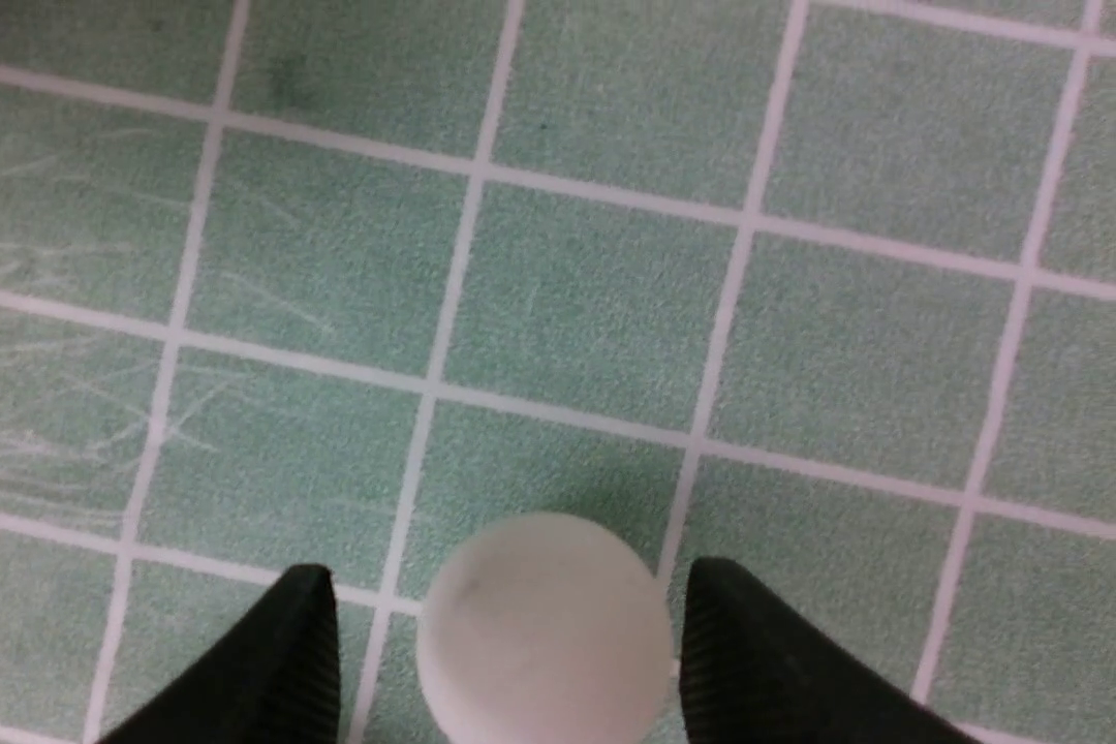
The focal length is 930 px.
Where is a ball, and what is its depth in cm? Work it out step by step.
Pixel: (544, 621)
Edge pixels: (419, 628), (671, 628)
Size in pixels = 671 - 419 = 252 px
True size: about 3.8 cm
Distance = focal length * true size / size in pixels = 930 * 3.8 / 252 = 14.0 cm
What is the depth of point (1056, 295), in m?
0.16
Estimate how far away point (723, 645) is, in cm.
9.9
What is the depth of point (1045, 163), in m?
0.16
